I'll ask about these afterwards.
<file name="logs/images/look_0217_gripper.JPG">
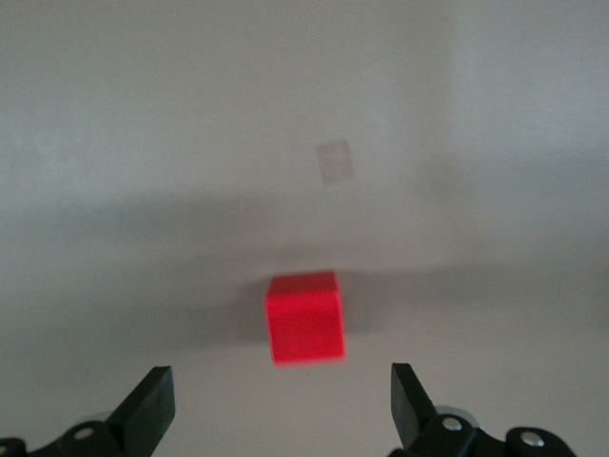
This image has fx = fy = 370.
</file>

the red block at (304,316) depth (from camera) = 9.4 inches
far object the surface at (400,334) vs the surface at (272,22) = The surface at (400,334)
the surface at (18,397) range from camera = 11.8 inches
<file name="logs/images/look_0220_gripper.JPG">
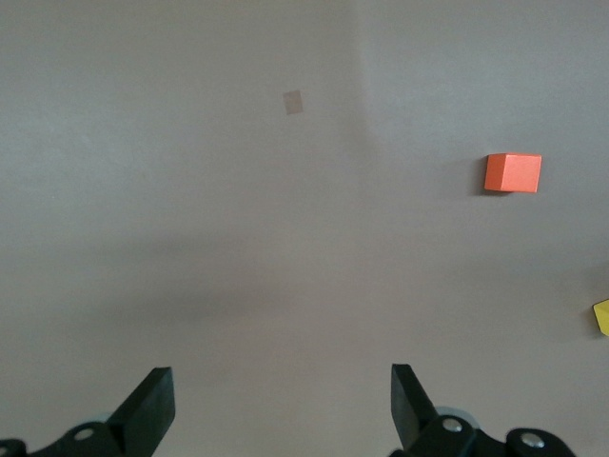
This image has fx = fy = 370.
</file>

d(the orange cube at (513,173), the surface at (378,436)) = 17.8 inches
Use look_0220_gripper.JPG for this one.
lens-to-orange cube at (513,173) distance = 18.7 inches
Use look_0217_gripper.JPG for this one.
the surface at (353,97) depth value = 10.2 inches
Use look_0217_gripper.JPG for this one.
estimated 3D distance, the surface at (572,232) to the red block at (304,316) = 8.4 inches
